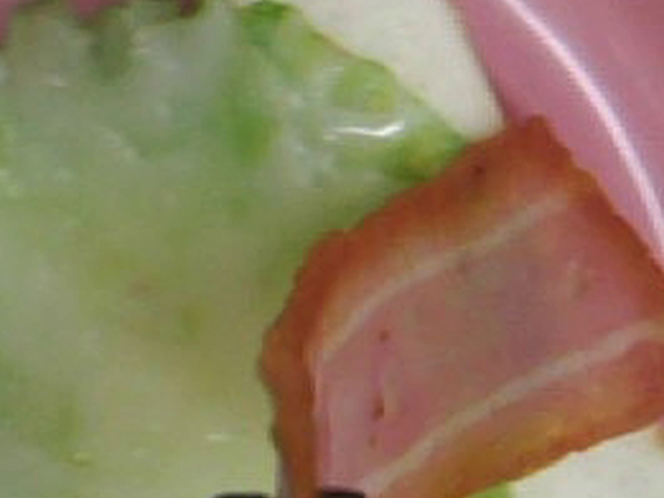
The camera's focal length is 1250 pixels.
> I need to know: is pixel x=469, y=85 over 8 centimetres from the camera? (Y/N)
Y
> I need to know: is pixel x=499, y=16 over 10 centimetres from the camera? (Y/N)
Y
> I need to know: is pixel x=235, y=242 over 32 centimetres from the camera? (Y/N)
N
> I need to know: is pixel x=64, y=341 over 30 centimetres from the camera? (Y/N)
N
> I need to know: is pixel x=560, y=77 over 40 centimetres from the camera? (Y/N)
N
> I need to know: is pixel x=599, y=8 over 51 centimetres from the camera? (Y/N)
N
